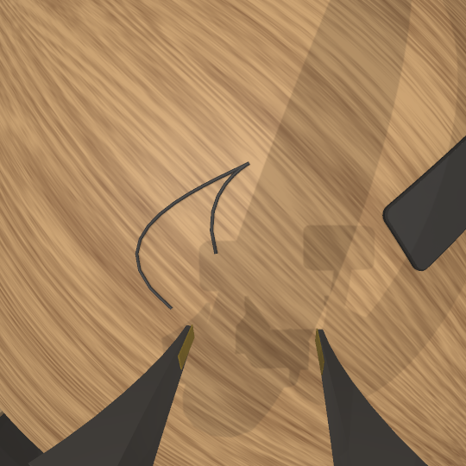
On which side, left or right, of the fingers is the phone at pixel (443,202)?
right
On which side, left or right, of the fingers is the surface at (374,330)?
right
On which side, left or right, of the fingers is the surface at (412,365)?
right
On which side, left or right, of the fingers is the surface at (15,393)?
left
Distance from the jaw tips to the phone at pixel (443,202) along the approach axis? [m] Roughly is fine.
0.12
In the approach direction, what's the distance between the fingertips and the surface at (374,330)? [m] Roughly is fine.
0.10
